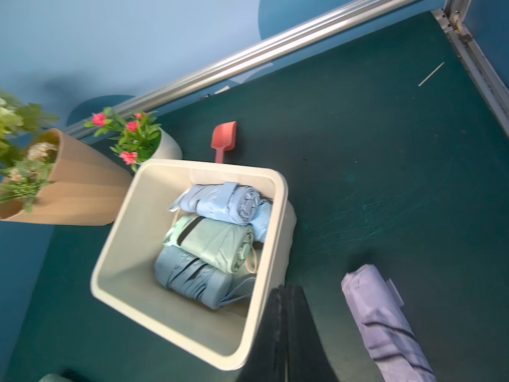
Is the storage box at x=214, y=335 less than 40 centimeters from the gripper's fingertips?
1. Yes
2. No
1

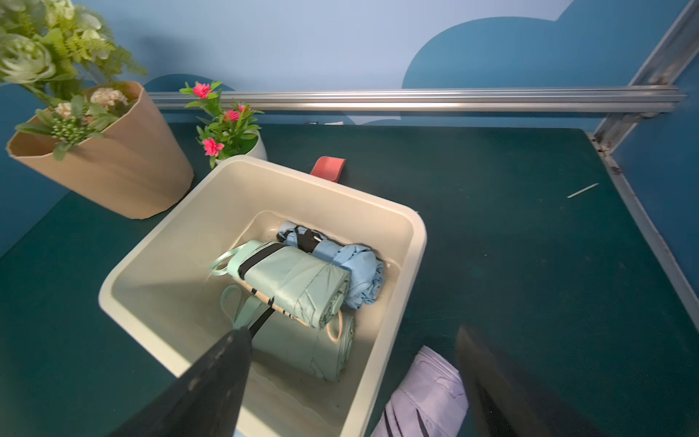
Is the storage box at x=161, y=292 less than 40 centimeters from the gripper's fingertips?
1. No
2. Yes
2

